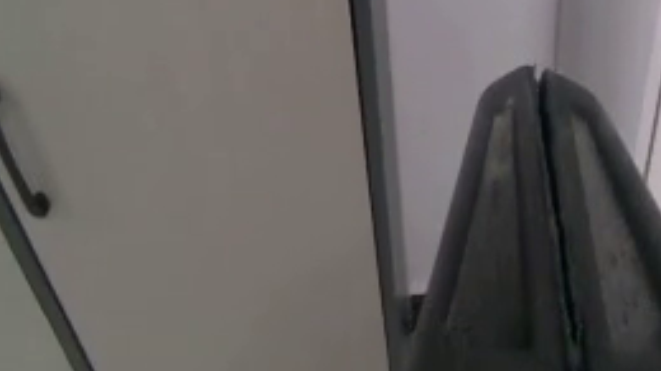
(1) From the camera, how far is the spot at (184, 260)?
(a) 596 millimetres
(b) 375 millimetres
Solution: (a)
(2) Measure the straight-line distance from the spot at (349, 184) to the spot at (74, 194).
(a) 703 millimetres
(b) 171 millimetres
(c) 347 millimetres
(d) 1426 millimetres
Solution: (b)
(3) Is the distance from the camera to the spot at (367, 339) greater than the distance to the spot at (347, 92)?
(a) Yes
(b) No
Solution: (a)
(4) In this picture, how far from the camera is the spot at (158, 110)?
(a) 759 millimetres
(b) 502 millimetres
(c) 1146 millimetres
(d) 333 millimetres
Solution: (b)
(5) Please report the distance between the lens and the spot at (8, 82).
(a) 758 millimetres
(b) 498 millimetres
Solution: (b)
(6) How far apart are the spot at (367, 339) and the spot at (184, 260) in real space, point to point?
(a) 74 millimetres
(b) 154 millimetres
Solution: (b)
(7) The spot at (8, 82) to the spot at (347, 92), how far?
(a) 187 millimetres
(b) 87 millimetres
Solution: (a)
